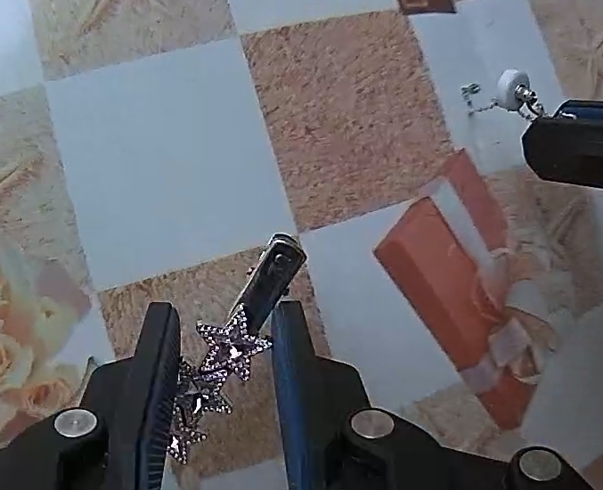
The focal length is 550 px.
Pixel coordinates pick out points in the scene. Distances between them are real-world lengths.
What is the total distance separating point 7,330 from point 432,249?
13.8cm

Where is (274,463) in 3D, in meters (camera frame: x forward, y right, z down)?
(0.166, -0.007, 0.070)

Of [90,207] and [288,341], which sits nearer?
[288,341]

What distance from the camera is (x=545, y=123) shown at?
14.6cm

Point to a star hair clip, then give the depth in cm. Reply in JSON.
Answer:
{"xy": [233, 340], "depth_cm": 12.7}

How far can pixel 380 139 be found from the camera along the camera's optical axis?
0.179 m

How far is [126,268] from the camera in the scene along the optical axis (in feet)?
0.509

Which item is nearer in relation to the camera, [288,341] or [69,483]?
[69,483]

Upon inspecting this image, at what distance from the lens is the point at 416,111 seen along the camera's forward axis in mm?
183

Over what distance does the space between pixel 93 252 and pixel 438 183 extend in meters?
0.115

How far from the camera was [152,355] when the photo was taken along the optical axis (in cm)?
9.2

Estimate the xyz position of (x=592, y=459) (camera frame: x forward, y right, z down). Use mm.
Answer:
(204, 129, 96)

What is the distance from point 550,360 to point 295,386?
0.483ft

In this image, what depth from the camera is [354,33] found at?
177 mm

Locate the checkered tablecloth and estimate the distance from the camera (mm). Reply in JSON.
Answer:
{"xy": [131, 139], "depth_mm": 156}

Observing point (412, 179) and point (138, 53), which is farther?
point (412, 179)

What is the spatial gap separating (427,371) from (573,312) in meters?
0.070

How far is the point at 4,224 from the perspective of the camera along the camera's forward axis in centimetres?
14.5

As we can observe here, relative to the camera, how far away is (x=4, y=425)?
143 millimetres
